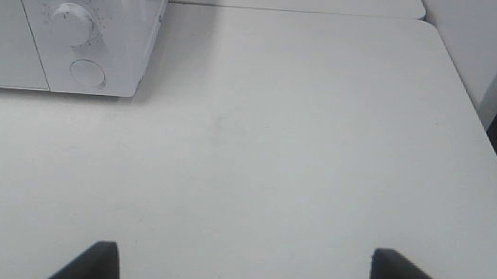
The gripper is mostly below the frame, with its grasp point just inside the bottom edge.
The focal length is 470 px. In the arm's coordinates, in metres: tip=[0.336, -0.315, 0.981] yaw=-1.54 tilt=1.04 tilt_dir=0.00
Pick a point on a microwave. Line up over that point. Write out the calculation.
Microwave: at (46, 18)
Spot straight below the gripper: below the picture
Error right in the picture ≈ -0.179 m
Error up in the picture ≈ 0.340 m
Picture right, in the arm's axes = (cos(yaw), sin(yaw)) = (cos(-1.54), sin(-1.54)) = (0.031, -1.000)
Picture up, in the arm's axes = (-sin(yaw), cos(yaw)) = (1.000, 0.031)
Move = error right * picture right + error up * picture up = -0.179 * (0.031, -1.000) + 0.340 * (1.000, 0.031) = (0.334, 0.190) m
New position = tip + move = (0.336, -0.315) + (0.334, 0.190) = (0.670, -0.125) m
Length of the move = sqrt(0.334^2 + 0.190^2) = 0.384 m
Lined up before moving (within 0.02 m)? 0.384 >= 0.02, so no
